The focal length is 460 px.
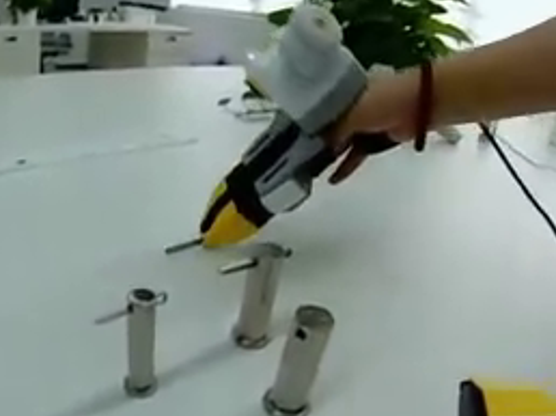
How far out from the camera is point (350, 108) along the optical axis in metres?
0.318

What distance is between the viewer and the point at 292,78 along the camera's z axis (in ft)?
0.980

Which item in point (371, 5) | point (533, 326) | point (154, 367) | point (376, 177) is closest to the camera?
point (154, 367)

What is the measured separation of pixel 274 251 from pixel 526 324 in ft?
0.801

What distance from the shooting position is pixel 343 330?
30.7 cm

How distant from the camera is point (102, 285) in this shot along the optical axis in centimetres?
30.1

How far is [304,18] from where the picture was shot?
27.8 centimetres

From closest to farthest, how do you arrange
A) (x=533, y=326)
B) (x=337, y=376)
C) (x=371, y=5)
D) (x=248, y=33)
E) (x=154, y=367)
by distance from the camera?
1. (x=154, y=367)
2. (x=337, y=376)
3. (x=533, y=326)
4. (x=371, y=5)
5. (x=248, y=33)

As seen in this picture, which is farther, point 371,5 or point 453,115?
point 371,5

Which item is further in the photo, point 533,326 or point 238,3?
point 238,3

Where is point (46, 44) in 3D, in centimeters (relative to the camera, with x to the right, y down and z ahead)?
(-220.3, -160.1, 381.3)

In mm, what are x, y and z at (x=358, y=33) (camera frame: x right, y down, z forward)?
(163, -326, 817)

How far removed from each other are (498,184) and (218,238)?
0.544 metres

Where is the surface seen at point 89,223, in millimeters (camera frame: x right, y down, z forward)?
(-165, 14, 378)

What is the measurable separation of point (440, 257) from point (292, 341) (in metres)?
0.268

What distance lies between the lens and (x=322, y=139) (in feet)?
1.058

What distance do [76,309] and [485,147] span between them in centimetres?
91.9

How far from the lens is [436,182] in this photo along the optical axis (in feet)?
2.122

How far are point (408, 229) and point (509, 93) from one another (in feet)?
0.730

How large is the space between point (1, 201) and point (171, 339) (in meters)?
0.244

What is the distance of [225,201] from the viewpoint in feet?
1.228

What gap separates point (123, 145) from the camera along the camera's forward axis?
57.6 cm
